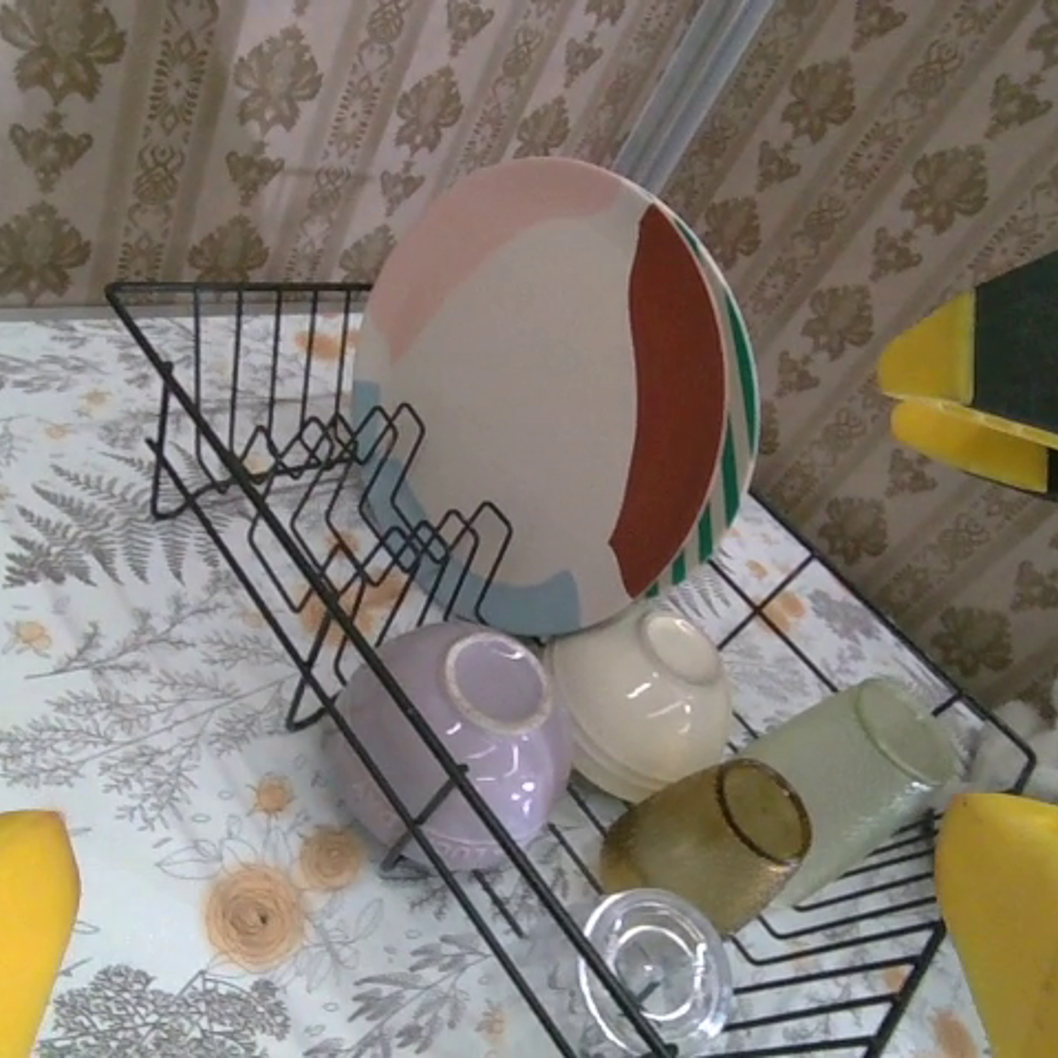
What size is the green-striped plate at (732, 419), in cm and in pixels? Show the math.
Physical size ≈ 24.8 cm
Opposite edges: (501, 166), (602, 624)
Size in the image = sqrt((602 - 501)^2 + (624 - 166)^2) = 469 px
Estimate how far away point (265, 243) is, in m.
0.667
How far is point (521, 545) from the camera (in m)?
0.471
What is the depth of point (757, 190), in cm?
81.4
